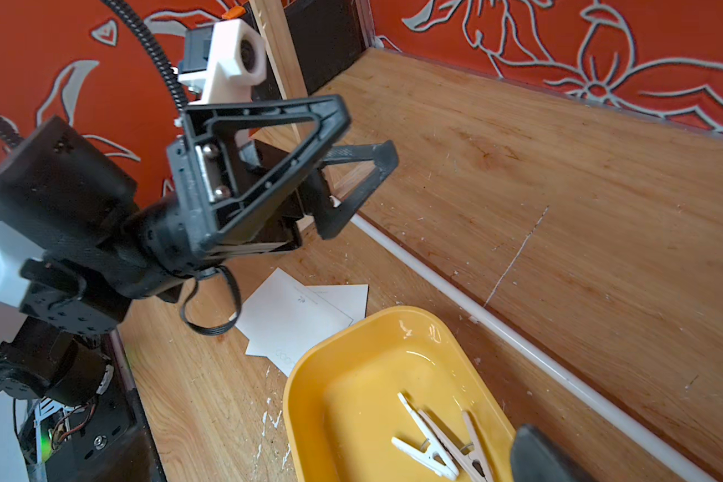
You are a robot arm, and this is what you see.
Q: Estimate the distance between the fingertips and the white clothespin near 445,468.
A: 27.9 cm
